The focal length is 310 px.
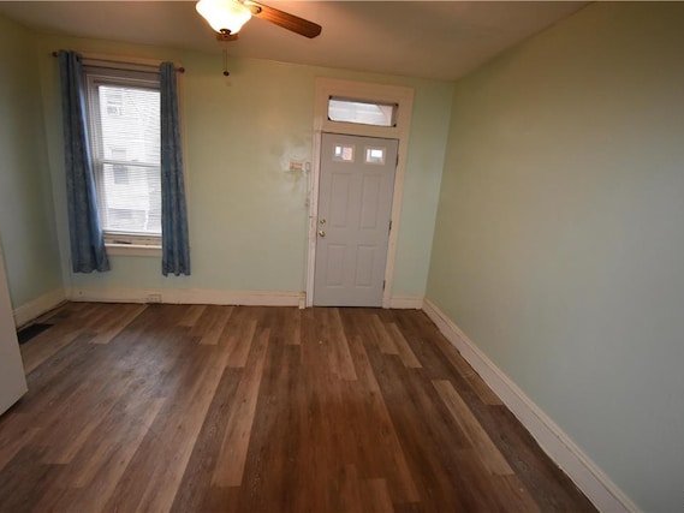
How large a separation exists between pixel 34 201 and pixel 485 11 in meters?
3.90

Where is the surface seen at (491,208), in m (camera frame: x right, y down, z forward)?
(1.22, -0.39, 2.51)

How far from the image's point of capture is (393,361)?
260cm

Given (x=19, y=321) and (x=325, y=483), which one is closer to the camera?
(x=325, y=483)

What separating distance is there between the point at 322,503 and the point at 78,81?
3.69 metres

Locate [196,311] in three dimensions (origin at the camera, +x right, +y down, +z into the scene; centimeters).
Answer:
(-153, 58, 327)

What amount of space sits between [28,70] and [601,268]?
4.50 m

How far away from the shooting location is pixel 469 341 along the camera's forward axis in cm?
269

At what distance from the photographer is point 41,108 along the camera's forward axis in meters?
2.85

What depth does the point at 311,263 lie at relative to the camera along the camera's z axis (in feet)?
11.4

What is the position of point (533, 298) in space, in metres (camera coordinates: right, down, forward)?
(1.26, 0.28, 2.02)

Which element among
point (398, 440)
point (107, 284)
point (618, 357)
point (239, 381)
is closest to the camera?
point (618, 357)

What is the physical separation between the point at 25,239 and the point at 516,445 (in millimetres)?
4133

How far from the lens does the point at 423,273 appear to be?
3646 millimetres

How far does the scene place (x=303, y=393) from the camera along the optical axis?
2137mm

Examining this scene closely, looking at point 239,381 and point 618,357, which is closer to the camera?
point 618,357

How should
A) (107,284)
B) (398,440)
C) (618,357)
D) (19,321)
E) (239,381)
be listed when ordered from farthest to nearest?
1. (107,284)
2. (19,321)
3. (239,381)
4. (398,440)
5. (618,357)

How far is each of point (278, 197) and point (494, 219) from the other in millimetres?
2102

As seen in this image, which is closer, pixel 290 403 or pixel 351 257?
pixel 290 403

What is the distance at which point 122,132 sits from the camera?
2998 mm

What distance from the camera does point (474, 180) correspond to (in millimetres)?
2778

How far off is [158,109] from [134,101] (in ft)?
0.71

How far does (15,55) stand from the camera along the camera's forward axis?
2.56 metres
